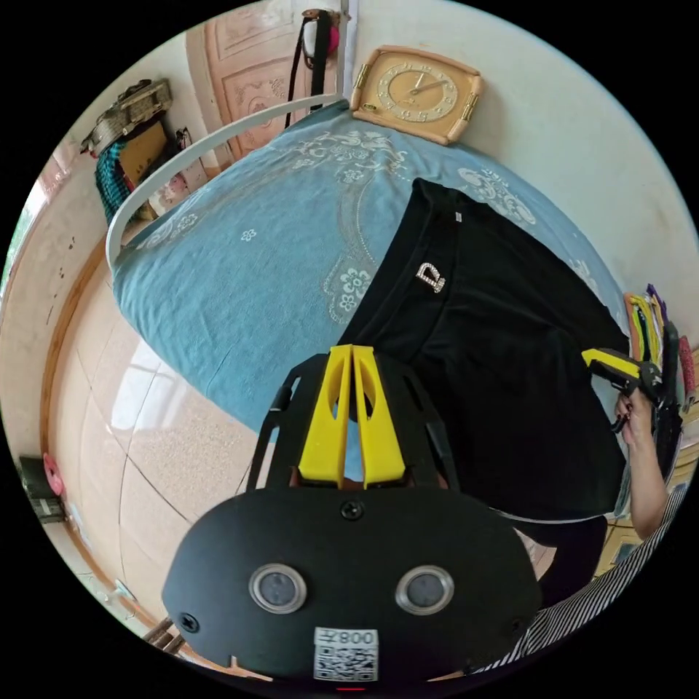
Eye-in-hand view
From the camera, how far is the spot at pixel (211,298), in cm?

20.5

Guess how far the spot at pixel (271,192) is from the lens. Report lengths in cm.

26.1

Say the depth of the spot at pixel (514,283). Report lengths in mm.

238

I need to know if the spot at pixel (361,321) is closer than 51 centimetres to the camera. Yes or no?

Yes.

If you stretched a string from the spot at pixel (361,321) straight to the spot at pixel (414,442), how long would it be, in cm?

15.2

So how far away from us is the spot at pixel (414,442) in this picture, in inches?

2.7

